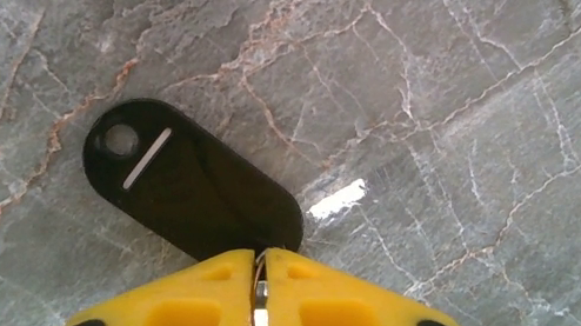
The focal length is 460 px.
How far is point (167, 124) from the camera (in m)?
0.089
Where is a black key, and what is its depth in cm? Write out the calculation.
Location: (191, 184)
Edge pixels: (160, 235), (226, 145)
Apparent size = √((226 − 160)² + (235 − 145)²) = 112 px
Actual size ≈ 2.3 cm
Distance from the camera = focal length × actual size / apparent size = 460 × 2.3 / 112 = 9.4 cm
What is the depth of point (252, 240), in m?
0.096
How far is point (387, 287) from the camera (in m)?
0.106
